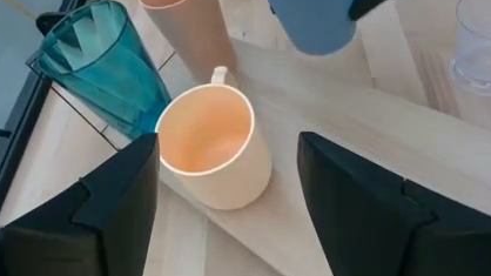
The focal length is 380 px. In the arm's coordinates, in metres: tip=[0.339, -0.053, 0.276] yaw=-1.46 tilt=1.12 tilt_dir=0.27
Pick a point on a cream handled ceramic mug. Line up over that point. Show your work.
Cream handled ceramic mug: pixel (212, 142)
Where the gripper would land: below the picture
Gap right in the picture ≈ -0.061 m
Gap up in the picture ≈ 0.145 m
Picture right, in the arm's axes = (cos(yaw), sin(yaw)) = (cos(-1.46), sin(-1.46)) = (0.111, -0.994)
Picture up, in the arm's axes = (-sin(yaw), cos(yaw)) = (0.994, 0.111)
Move = gap right × picture right + gap up × picture up = -0.061 × (0.111, -0.994) + 0.145 × (0.994, 0.111) = (0.137, 0.077) m
Goal = tip + move = (0.339, -0.053) + (0.137, 0.077) = (0.476, 0.024) m
Distance to move = √(0.137² + 0.077²) = 0.157 m
Already lined up (within 0.02 m)? 0.157 ≥ 0.02, so no
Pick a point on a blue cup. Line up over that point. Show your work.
Blue cup: pixel (120, 83)
Where the gripper would land: below the picture
Gap right in the picture ≈ -0.119 m
Gap up in the picture ≈ 0.165 m
Picture right, in the arm's axes = (cos(yaw), sin(yaw)) = (cos(-1.46), sin(-1.46)) = (0.111, -0.994)
Picture up, in the arm's axes = (-sin(yaw), cos(yaw)) = (0.994, 0.111)
Move = gap right × picture right + gap up × picture up = -0.119 × (0.111, -0.994) + 0.165 × (0.994, 0.111) = (0.151, 0.137) m
Goal = tip + move = (0.339, -0.053) + (0.151, 0.137) = (0.490, 0.084) m
Distance to move = √(0.151² + 0.137²) = 0.204 m
Already lined up (within 0.02 m)? 0.204 ≥ 0.02, so no
